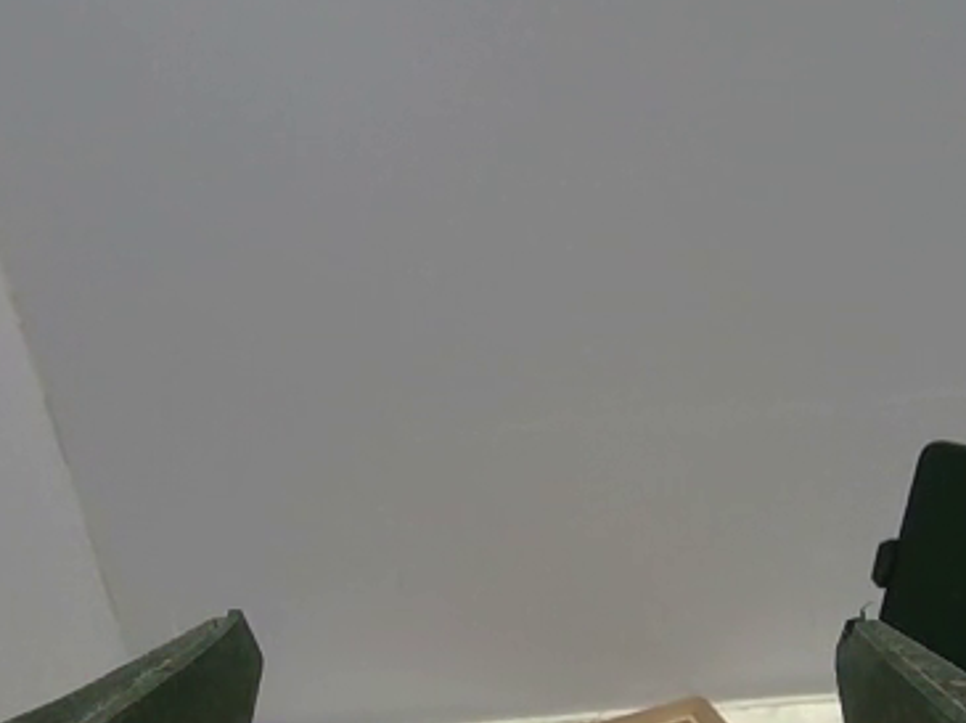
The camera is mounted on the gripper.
> Does the black phone lie closer than 0.2 m to the tips of the claw?
No
